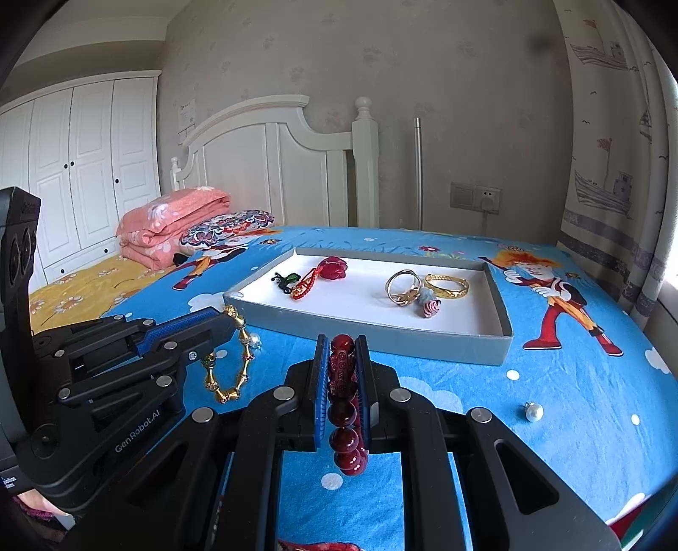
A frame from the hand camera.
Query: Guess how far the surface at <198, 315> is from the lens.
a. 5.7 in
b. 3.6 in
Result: a.
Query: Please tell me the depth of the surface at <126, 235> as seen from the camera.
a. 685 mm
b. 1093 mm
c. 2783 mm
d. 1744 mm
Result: b.
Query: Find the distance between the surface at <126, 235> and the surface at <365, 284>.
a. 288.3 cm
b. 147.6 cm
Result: b.
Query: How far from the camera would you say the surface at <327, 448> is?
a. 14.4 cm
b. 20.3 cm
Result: a.
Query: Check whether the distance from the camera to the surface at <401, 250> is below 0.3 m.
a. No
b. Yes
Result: a.
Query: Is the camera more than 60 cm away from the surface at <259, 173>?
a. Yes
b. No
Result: a.
